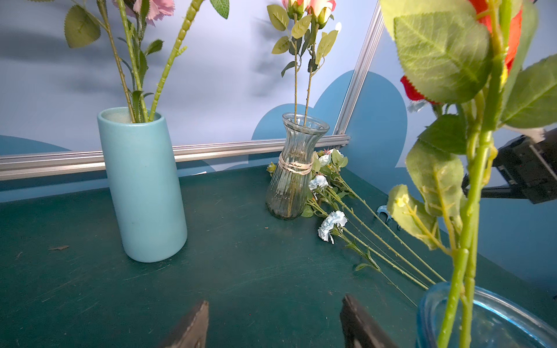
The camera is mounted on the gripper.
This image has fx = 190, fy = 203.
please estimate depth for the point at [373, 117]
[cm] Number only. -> 69.1
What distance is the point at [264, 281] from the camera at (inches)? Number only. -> 12.9
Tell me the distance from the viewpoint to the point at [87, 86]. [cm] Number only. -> 35.5
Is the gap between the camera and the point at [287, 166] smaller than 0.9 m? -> Yes
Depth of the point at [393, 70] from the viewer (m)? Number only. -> 0.616
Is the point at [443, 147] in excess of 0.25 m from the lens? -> No
